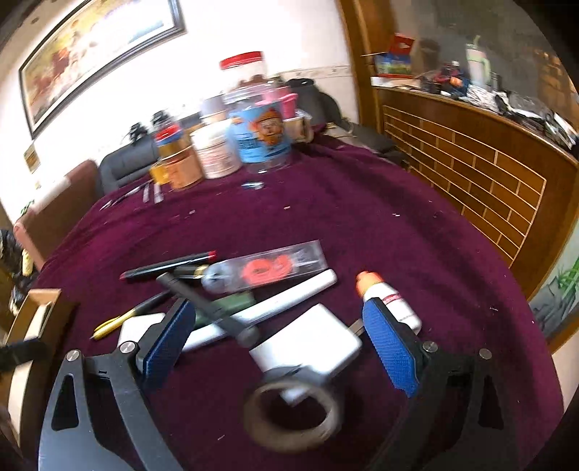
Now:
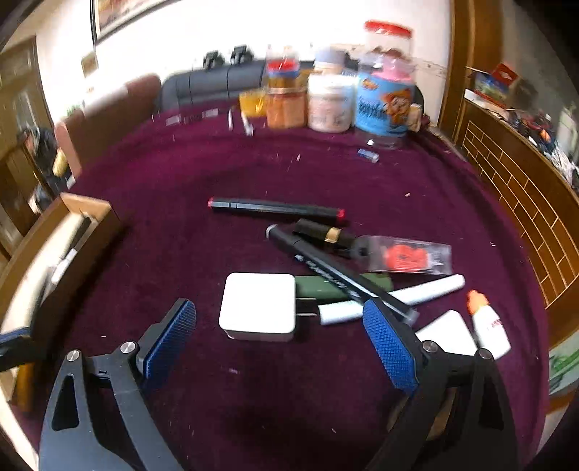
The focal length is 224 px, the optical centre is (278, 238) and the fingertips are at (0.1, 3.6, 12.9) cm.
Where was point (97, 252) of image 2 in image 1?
[59, 332]
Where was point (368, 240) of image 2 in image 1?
[220, 266]
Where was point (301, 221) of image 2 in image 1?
[178, 268]
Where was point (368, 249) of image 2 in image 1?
[222, 274]
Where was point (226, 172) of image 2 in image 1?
[140, 243]
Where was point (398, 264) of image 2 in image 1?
[255, 278]
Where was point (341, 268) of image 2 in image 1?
[198, 298]
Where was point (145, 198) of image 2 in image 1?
[87, 281]
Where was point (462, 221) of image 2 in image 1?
[353, 207]
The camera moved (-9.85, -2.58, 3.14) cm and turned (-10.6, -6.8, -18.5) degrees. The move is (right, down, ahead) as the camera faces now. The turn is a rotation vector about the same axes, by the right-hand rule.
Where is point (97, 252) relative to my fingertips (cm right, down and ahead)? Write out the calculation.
In image 1: (59, 332)
Lens distortion: too large to triangulate
Depth ≈ 19.9 cm
Right of the camera ≈ -21.2 cm
Down from the camera ≈ 1.7 cm
Offset = (right, down, depth) − fingertips = (-21.2, 1.7, 19.9) − (0.1, 3.6, 12.9) = (-21.3, -1.9, 7.0) cm
Would the fingertips close on that exact spot? no
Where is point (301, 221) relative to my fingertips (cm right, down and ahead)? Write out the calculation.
In image 1: (178, 268)
Lens distortion: too large to triangulate
Depth ≈ 20.3 cm
Right of the camera = (x − centre x) × depth / focal length = (301 − 278) × 20.3 / 224 = 2.1 cm
Down from the camera = (y − centre y) × depth / focal length = (221 − 238) × 20.3 / 224 = -1.5 cm
Offset = (right, down, depth) − fingertips = (2.1, -1.5, 20.3) − (0.1, 3.6, 12.9) = (2.0, -5.1, 7.4) cm
Would the fingertips close on that exact spot? no
